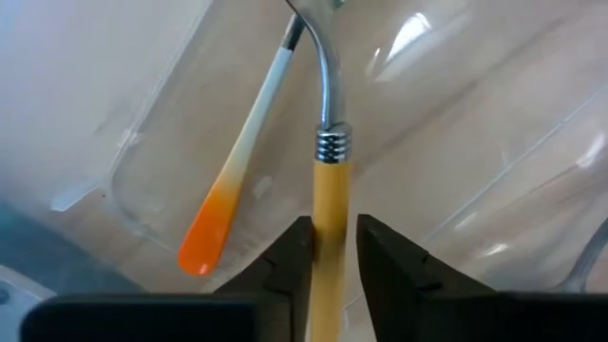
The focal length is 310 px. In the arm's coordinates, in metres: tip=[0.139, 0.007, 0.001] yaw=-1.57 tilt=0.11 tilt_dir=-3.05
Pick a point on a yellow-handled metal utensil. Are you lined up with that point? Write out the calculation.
Yellow-handled metal utensil: pixel (331, 185)
Where the gripper would land: (335, 227)
Error right in the picture ≈ -0.003 m
Error up in the picture ≈ 0.021 m
Picture right, in the arm's axes = (cos(yaw), sin(yaw)) = (cos(-1.57), sin(-1.57)) = (0.001, -1.000)
Picture up, in the arm's axes = (-sin(yaw), cos(yaw)) = (1.000, 0.001)
Move = error right × picture right + error up × picture up = -0.003 × (0.001, -1.000) + 0.021 × (1.000, 0.001) = (0.021, 0.003) m
New position = tip + move = (0.139, 0.007) + (0.021, 0.003) = (0.160, 0.010) m
Length of the move = √(0.021² + 0.003²) = 0.021 m
Lined up (within 0.02 m)? 0.021 ≥ 0.02, so no
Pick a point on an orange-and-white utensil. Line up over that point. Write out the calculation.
Orange-and-white utensil: pixel (237, 162)
Where the gripper would land: (335, 227)
Error right in the picture ≈ -0.035 m
Error up in the picture ≈ 0.019 m
Picture right, in the arm's axes = (cos(yaw), sin(yaw)) = (cos(-1.57), sin(-1.57)) = (0.001, -1.000)
Picture up, in the arm's axes = (-sin(yaw), cos(yaw)) = (1.000, 0.001)
Move = error right × picture right + error up × picture up = -0.035 × (0.001, -1.000) + 0.019 × (1.000, 0.001) = (0.019, 0.035) m
New position = tip + move = (0.139, 0.007) + (0.019, 0.035) = (0.158, 0.042) m
Length of the move = √(0.019² + 0.035²) = 0.040 m
Lined up before the move (within 0.02 m)? 0.040 ≥ 0.02, so no
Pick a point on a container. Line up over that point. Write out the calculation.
Container: pixel (142, 185)
Where the gripper would land: (335, 227)
Error right in the picture ≈ -0.074 m
Error up in the picture ≈ 0.008 m
Picture right, in the arm's axes = (cos(yaw), sin(yaw)) = (cos(-1.57), sin(-1.57)) = (0.001, -1.000)
Picture up, in the arm's axes = (-sin(yaw), cos(yaw)) = (1.000, 0.001)
Move = error right × picture right + error up × picture up = -0.074 × (0.001, -1.000) + 0.008 × (1.000, 0.001) = (0.008, 0.074) m
New position = tip + move = (0.139, 0.007) + (0.008, 0.074) = (0.147, 0.081) m
Length of the move = √(0.008² + 0.074²) = 0.074 m
Lined up before the move (within 0.02 m)? 0.074 ≥ 0.02, so no
